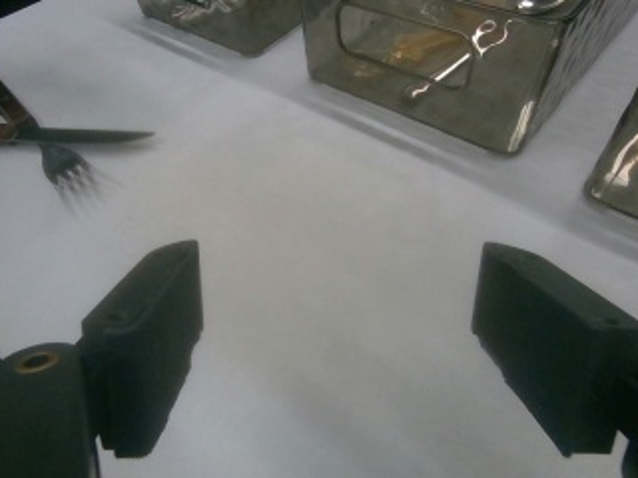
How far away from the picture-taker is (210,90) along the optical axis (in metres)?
0.306

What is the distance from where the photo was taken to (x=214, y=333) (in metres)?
0.192

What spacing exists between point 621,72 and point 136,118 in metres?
0.315

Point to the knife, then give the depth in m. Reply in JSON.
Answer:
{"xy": [80, 136], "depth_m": 0.278}

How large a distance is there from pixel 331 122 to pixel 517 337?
0.209m

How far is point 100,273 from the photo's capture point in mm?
216

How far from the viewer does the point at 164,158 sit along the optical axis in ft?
0.873

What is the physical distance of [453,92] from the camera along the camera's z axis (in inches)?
9.13

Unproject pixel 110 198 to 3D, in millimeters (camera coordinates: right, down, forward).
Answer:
(-123, -24, 249)

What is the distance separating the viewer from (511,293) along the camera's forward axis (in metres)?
0.089

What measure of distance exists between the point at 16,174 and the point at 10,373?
26.5 cm

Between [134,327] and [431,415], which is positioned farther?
[431,415]

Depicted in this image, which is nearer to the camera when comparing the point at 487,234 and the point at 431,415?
the point at 431,415

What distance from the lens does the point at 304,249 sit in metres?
0.215

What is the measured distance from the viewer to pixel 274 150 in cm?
26.2

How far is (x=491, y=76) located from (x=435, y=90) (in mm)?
33

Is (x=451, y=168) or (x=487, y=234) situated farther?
(x=451, y=168)

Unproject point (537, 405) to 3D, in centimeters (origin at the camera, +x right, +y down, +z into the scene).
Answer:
(4.1, 3.1, 8.2)
